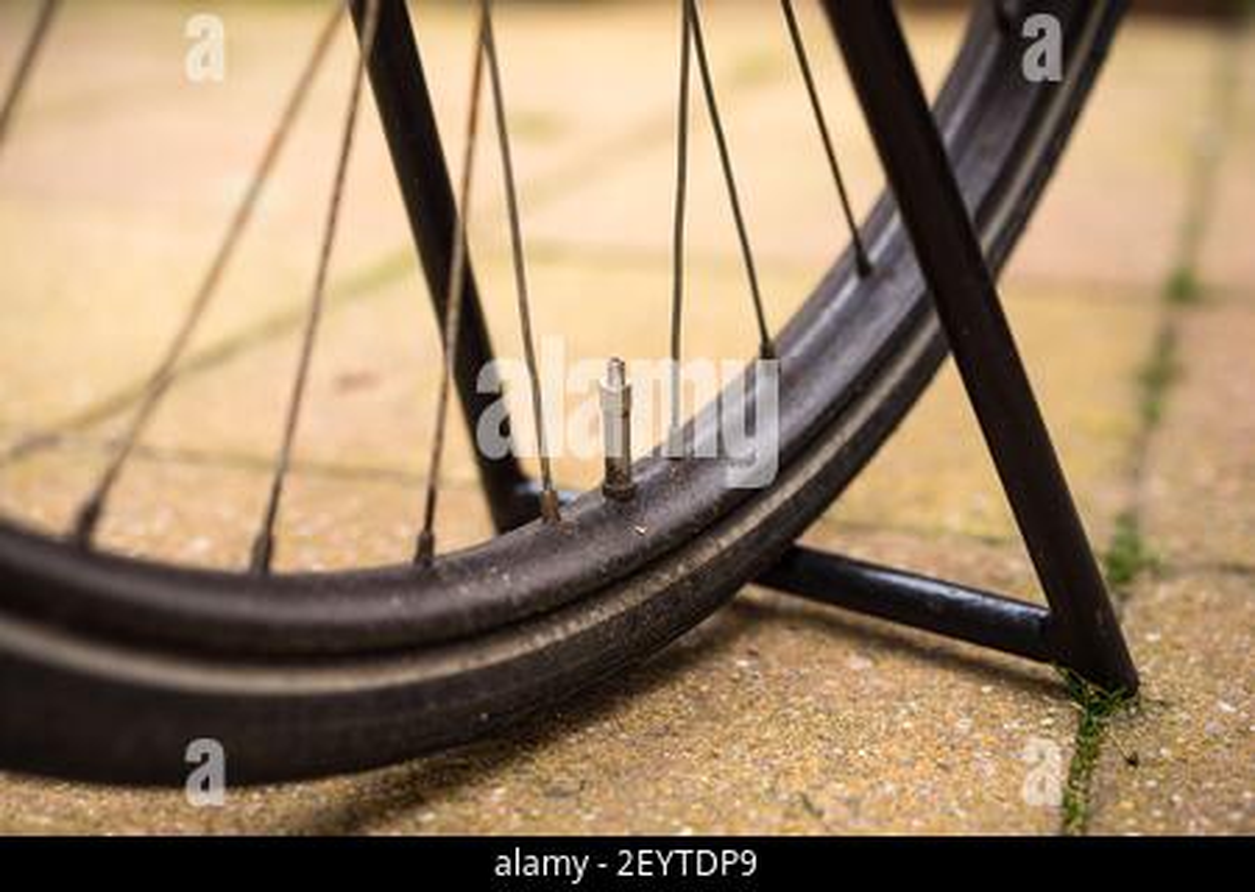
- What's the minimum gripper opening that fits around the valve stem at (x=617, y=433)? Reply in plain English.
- Edge to edge, the valve stem at (x=617, y=433) spans 7 mm.
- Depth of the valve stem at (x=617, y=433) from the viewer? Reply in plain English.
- The camera sees the valve stem at (x=617, y=433) at a depth of 596 mm.
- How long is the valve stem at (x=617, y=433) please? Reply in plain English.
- The longest visible dimension of the valve stem at (x=617, y=433) is 33 mm.
